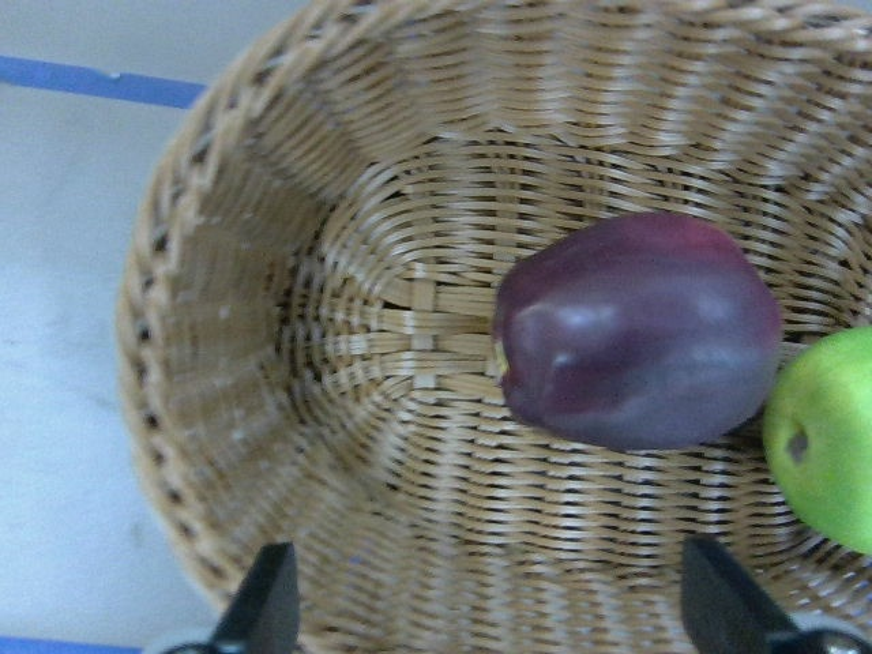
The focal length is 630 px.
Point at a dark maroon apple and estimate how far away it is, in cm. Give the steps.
Pixel: (636, 330)
Opposite edges: (495, 337), (781, 325)
Apparent size = sqrt((781 - 495)^2 + (337 - 325)^2) = 286 px
Physical size ≈ 9.0 cm
Distance = focal length * physical size / apparent size = 630 * 9.0 / 286 = 19.8 cm
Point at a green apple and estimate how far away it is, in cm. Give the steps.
Pixel: (819, 408)
Opposite edges: (817, 341), (817, 530)
Apparent size = 530 - 341 = 189 px
Physical size ≈ 7.0 cm
Distance = focal length * physical size / apparent size = 630 * 7.0 / 189 = 23.3 cm
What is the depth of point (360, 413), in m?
0.253
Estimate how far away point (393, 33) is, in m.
0.184
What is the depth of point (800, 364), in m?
0.231
